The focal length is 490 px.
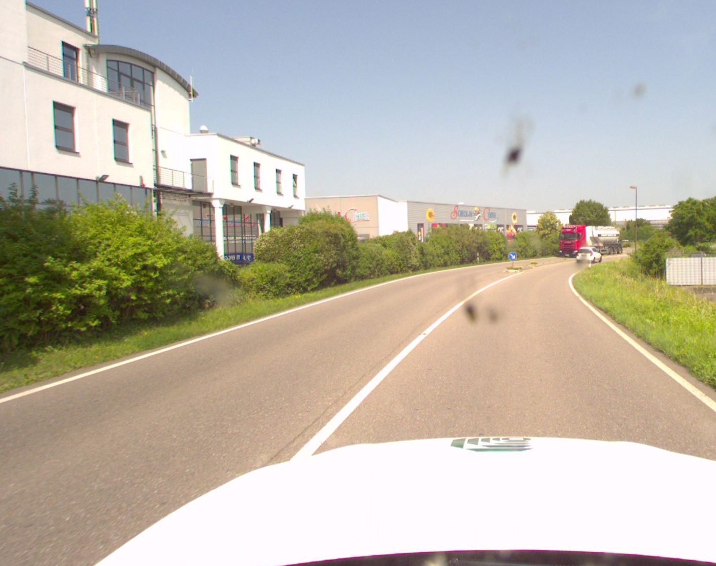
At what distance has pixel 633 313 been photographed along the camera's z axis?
953 cm

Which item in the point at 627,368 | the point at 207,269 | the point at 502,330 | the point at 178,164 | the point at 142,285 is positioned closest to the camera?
the point at 627,368

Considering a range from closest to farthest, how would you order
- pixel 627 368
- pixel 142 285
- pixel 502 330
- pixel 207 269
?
pixel 627 368
pixel 502 330
pixel 142 285
pixel 207 269

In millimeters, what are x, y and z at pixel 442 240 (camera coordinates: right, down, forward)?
(6731, -3196, 37924)

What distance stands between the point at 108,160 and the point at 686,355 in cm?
2945

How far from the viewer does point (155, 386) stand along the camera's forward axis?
6551mm

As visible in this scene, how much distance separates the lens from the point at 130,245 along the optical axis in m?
9.99

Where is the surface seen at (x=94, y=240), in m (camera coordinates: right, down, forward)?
(-4.10, -0.72, 9.39)

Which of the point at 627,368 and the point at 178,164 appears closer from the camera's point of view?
the point at 627,368

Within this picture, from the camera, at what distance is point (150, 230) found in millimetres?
10709

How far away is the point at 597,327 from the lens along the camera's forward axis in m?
9.08

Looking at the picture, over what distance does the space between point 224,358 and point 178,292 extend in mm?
3353

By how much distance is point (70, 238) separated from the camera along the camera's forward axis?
909cm

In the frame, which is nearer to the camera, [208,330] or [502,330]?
[502,330]

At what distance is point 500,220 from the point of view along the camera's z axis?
70237 millimetres

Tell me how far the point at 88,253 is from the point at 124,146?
23316 mm

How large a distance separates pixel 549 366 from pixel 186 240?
8.90 metres

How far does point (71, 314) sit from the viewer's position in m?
9.25

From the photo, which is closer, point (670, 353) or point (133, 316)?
point (670, 353)

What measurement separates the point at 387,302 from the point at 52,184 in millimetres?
18754

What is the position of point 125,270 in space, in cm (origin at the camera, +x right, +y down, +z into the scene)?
(-389, -25, 1005)

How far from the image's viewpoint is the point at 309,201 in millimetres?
51356

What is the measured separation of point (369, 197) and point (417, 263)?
60.9 ft
